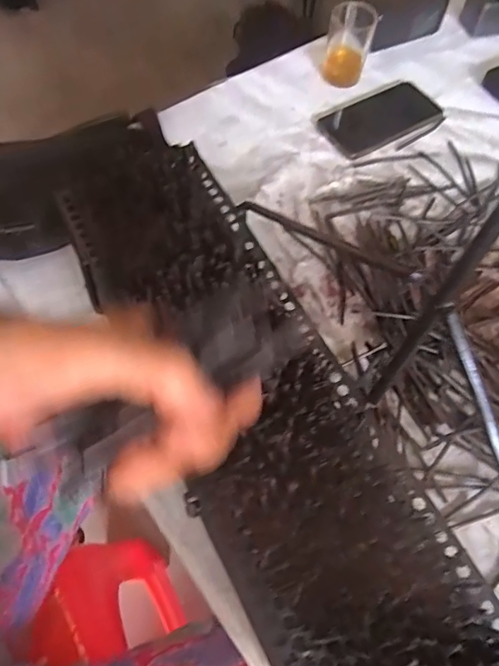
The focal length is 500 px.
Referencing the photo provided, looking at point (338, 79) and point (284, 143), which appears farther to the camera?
point (338, 79)

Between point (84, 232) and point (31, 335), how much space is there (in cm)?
24.9

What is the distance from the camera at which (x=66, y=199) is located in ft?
1.48

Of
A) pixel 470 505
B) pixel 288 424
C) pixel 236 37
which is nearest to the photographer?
pixel 288 424

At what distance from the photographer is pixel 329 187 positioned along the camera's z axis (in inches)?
23.61

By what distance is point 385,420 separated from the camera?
1.475ft

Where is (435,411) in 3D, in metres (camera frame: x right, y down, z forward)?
(0.171, 0.072, 0.460)

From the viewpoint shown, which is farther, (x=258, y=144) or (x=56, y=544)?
(x=258, y=144)

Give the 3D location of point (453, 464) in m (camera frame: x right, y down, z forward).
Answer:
(0.180, 0.116, 0.438)

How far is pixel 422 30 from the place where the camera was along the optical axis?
0.76 meters

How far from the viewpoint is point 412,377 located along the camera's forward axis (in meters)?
0.47

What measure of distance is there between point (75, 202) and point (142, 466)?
0.32 metres

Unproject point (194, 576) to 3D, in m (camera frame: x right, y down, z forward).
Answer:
(-0.043, 0.190, 0.389)

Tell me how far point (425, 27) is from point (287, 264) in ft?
1.62

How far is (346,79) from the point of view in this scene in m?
0.69

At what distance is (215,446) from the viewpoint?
21.5 centimetres

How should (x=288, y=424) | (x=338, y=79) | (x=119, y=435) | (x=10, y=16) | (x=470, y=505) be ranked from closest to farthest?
(x=119, y=435) → (x=288, y=424) → (x=470, y=505) → (x=338, y=79) → (x=10, y=16)

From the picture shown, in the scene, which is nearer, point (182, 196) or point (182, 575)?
point (182, 196)

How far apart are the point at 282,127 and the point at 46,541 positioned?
54.7cm

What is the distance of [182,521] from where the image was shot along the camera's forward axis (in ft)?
1.32

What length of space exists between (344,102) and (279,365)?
488 millimetres

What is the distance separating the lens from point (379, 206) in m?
0.59

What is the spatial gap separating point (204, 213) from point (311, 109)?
1.170 feet
